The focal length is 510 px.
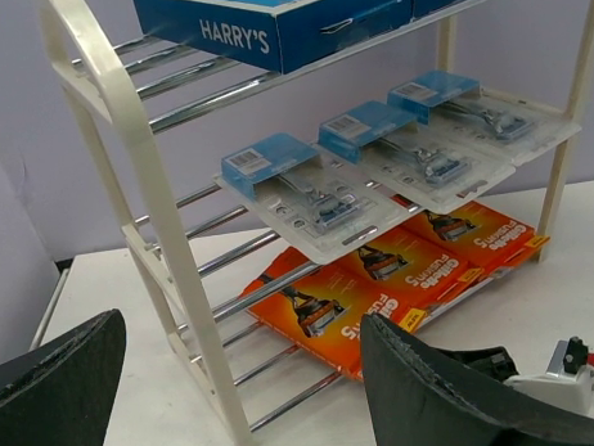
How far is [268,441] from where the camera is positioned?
0.494 metres

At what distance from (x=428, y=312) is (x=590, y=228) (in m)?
0.303

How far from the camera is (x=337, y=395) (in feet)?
1.738

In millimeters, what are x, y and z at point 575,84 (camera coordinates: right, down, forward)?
(276, -137, 532)

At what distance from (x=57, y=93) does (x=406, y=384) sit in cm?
66.4

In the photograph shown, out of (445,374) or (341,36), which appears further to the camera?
(341,36)

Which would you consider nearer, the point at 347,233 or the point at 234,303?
the point at 234,303

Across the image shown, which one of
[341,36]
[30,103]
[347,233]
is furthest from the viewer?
[30,103]

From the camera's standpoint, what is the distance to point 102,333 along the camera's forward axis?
0.397 ft

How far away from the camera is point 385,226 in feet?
1.450

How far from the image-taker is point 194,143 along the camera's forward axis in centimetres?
70.7

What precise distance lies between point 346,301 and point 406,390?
46.5cm

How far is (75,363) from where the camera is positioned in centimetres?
10.2

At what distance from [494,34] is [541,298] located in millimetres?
328

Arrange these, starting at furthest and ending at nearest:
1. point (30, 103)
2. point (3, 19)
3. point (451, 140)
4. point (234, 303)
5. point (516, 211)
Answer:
point (516, 211), point (30, 103), point (3, 19), point (451, 140), point (234, 303)

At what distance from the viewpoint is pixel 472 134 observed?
1.771ft

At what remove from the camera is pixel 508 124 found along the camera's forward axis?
53.5 cm

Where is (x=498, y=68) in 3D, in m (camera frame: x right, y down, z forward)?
(0.256, -0.196, 0.680)

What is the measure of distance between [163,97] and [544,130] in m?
0.447

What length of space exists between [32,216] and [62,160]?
0.384 feet

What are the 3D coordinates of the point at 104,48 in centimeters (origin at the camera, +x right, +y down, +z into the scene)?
(-10.2, -9.3, 26.9)

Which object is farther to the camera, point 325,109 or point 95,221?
point 95,221

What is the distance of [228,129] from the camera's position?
0.700 meters
